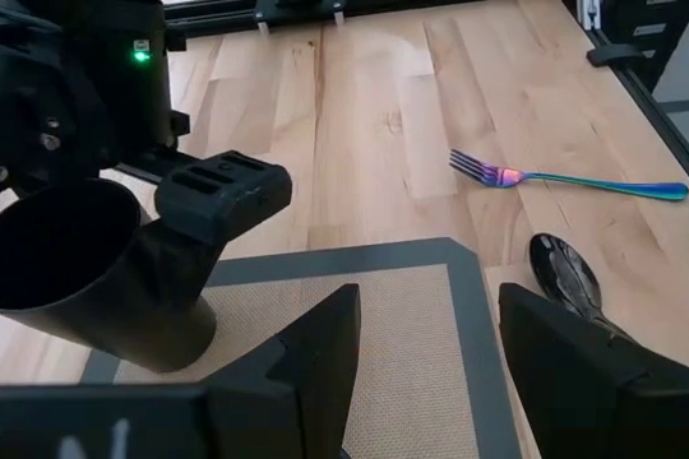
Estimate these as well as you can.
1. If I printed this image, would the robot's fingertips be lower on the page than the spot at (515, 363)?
No
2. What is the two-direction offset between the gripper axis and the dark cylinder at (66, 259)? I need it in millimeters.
Left 207 mm / down 43 mm
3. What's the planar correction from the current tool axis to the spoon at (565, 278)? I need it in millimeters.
Right 109 mm / down 73 mm
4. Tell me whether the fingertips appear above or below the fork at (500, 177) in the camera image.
Below
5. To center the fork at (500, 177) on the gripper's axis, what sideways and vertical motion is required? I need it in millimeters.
Right 84 mm / down 25 mm
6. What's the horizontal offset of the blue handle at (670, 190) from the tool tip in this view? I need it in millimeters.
Right 224 mm
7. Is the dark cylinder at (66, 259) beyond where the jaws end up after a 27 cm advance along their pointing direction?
No
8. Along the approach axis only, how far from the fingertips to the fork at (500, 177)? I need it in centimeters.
27.1 cm
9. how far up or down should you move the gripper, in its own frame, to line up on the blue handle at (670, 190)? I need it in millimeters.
Down 30 mm
